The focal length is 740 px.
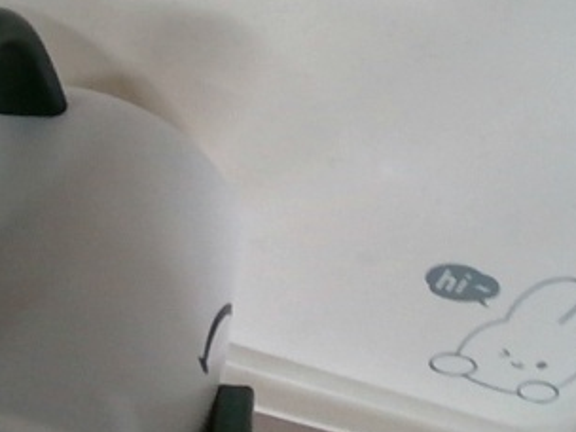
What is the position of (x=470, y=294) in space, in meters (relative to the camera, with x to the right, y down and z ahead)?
(0.063, 0.027, 0.259)

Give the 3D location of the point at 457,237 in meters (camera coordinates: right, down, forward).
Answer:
(0.054, 0.007, 0.241)

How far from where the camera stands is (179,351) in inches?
5.24

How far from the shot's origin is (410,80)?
0.201 m

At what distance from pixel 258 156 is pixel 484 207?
0.241 ft

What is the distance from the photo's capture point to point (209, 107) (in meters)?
0.202

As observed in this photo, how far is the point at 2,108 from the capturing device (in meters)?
0.148

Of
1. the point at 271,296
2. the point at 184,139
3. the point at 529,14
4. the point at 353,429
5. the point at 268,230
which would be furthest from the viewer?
the point at 353,429

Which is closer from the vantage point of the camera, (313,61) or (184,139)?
(184,139)

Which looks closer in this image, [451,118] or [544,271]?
[451,118]

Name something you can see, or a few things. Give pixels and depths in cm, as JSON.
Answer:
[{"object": "white cup", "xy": [16, 281], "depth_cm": 11.8}, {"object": "cream tray", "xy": [395, 95], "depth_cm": 20.4}]

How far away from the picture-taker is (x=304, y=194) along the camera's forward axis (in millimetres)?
225

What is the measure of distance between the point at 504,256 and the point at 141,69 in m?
0.134

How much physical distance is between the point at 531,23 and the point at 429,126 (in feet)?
0.127

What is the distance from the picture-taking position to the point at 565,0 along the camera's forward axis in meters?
0.188

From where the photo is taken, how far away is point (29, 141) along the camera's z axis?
0.470 feet

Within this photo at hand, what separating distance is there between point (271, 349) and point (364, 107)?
0.108 m

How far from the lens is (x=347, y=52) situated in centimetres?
19.4
